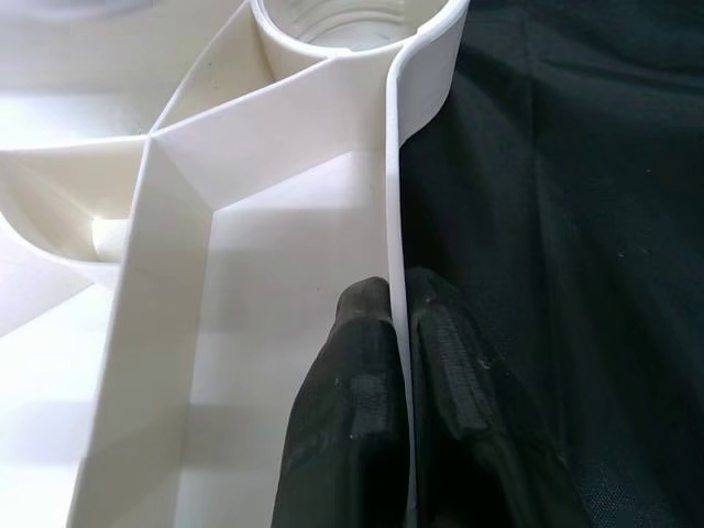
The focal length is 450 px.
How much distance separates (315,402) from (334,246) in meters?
0.074

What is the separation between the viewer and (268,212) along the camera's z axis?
5.95 inches

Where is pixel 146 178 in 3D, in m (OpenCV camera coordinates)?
(-0.065, -0.026, 0.138)

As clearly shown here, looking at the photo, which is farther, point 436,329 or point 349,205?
point 349,205

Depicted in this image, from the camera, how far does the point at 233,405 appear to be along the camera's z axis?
0.128m

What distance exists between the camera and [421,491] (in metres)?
0.066

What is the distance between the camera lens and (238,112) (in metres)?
0.136

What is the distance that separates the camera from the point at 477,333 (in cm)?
6.9

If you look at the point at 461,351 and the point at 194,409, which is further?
the point at 194,409

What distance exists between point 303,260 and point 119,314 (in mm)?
52

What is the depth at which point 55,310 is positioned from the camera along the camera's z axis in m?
0.147

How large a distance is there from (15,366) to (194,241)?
0.213 ft

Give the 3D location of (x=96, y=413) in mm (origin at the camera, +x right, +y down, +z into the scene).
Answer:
(-69, 40, 118)

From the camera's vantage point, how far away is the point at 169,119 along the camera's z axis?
143mm

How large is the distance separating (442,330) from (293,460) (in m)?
0.029

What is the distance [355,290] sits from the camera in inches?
2.75

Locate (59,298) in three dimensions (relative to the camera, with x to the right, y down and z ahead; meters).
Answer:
(-0.098, 0.012, 0.146)

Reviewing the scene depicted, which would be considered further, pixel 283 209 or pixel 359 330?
pixel 283 209

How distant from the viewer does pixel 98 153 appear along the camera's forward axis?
142 millimetres

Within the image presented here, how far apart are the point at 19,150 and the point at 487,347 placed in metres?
0.145
